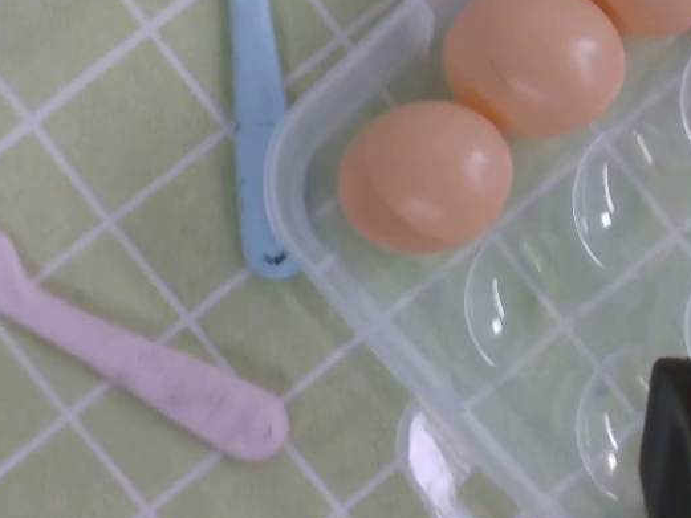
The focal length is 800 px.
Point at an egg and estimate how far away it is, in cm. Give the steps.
Pixel: (533, 53)
Edges: (463, 12), (608, 106)
Size in pixels = sqrt((608 - 463)^2 + (106 - 12)^2) = 173 px
Real size: about 4.9 cm
Distance from the camera = focal length * real size / size in pixels = 800 * 4.9 / 173 = 22.7 cm
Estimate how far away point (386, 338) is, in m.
0.267
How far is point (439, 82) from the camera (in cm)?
25.9
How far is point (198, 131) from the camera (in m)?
0.268
